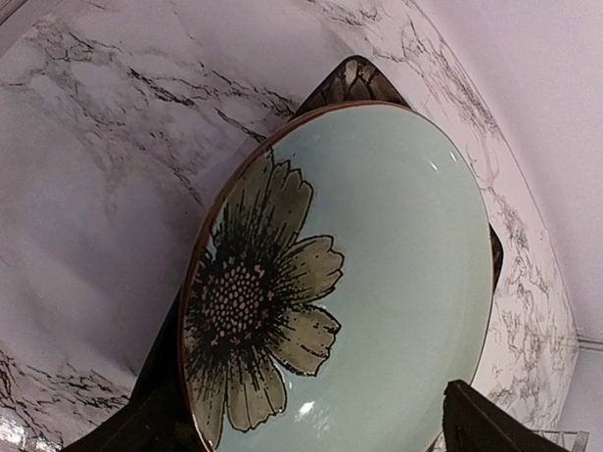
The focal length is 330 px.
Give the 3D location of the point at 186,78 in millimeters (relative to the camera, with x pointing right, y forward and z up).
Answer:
(-48, 124, 62)

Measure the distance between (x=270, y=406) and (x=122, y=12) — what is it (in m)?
0.175

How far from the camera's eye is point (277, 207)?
11.8 centimetres

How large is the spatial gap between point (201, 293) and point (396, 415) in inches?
5.45

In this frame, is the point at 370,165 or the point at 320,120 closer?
the point at 320,120

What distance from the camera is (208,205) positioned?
0.129 m

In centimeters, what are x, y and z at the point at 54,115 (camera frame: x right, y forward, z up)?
(-9.2, 9.5, 4.1)

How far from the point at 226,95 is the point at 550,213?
1.521 ft

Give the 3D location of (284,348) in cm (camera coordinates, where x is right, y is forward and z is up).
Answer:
(-0.7, 12.3, -4.8)

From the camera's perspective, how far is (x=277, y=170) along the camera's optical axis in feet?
0.367

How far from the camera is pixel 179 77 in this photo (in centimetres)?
12.2

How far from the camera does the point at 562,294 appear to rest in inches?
17.83

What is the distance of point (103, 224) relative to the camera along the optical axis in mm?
106

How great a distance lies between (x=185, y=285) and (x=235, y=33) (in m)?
0.117

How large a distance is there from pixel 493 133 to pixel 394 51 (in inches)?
6.04

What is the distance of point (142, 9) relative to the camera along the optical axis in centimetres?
11.2

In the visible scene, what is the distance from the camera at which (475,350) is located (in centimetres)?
18.7

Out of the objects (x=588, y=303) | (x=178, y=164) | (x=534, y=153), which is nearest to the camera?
(x=178, y=164)

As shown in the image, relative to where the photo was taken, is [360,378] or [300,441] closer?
[300,441]

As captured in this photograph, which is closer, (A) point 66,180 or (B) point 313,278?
(A) point 66,180

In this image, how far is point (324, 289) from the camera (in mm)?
135

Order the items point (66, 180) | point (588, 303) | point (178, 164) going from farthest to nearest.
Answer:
point (588, 303) > point (178, 164) > point (66, 180)

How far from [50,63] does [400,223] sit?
6.79 inches
